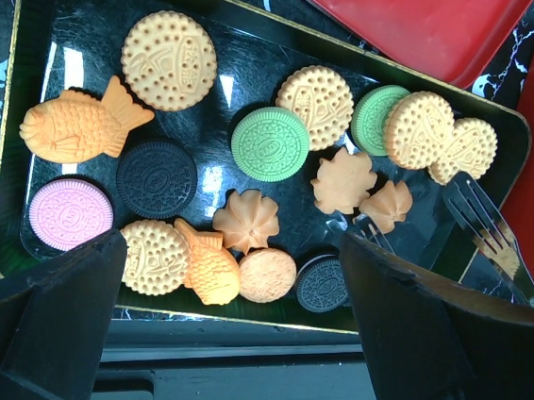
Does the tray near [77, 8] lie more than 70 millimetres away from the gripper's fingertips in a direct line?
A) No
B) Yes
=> B)
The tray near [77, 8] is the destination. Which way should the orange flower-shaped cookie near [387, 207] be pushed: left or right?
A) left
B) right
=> A)
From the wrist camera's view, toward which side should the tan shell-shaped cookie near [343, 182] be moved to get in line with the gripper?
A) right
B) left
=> B)
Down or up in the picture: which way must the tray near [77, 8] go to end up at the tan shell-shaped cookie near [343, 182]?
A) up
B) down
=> B)
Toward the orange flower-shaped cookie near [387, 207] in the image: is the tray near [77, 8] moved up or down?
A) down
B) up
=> A)
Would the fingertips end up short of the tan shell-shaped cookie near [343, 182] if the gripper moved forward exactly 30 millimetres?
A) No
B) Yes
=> B)
